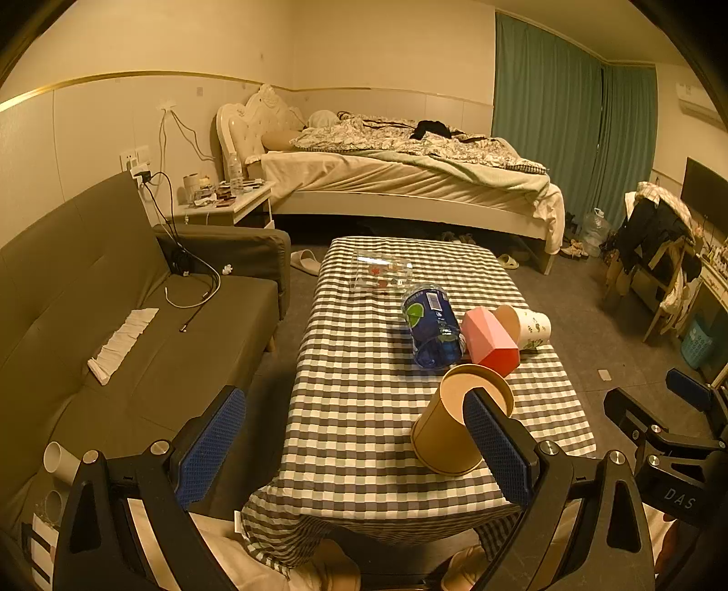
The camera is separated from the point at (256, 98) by 148.2 centimetres.
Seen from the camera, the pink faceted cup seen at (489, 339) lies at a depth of 31.5 centimetres.
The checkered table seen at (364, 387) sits 32.9 centimetres from the camera.
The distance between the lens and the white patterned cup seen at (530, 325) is 33.6 centimetres.
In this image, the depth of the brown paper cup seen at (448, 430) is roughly 20.9 centimetres.
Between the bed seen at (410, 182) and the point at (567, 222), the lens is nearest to the bed seen at (410, 182).
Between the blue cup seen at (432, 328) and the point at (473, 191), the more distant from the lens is the point at (473, 191).
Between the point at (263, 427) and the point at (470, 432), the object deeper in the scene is the point at (263, 427).
